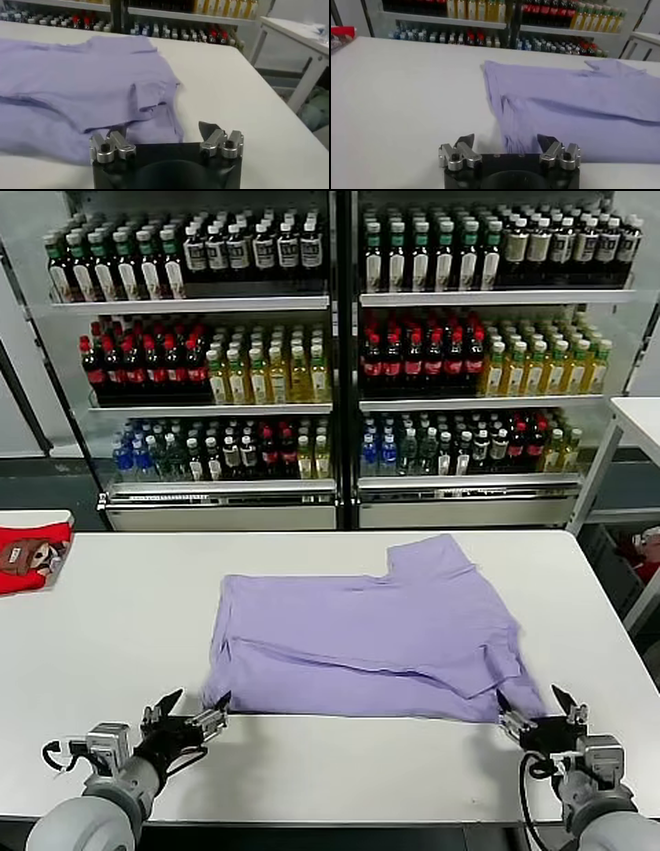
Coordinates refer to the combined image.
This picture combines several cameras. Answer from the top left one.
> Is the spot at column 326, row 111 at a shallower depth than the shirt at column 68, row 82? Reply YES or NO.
NO
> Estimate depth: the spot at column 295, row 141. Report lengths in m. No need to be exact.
0.27
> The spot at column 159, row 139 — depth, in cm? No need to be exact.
24
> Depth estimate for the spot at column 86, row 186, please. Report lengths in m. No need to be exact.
0.19
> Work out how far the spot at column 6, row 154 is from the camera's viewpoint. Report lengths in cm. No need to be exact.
21
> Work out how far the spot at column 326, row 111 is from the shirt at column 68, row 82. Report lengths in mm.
1499
